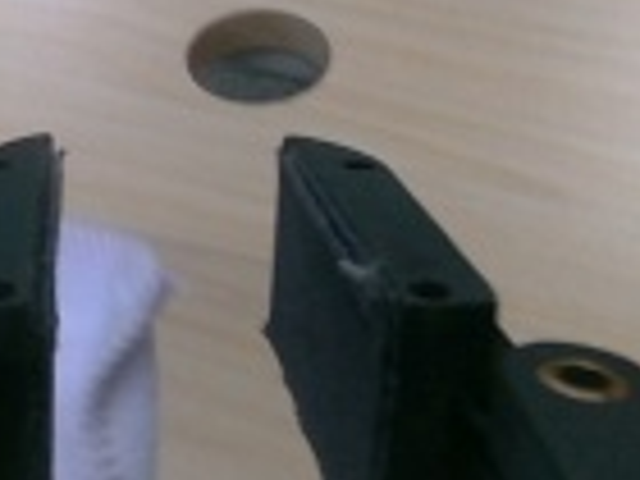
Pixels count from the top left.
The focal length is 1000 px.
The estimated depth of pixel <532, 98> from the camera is 336 mm.
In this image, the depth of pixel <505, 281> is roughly 291 mm.
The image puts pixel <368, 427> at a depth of 82 mm.
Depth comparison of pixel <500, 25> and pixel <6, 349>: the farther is pixel <500, 25>.
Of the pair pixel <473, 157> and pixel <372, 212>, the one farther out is pixel <473, 157>.
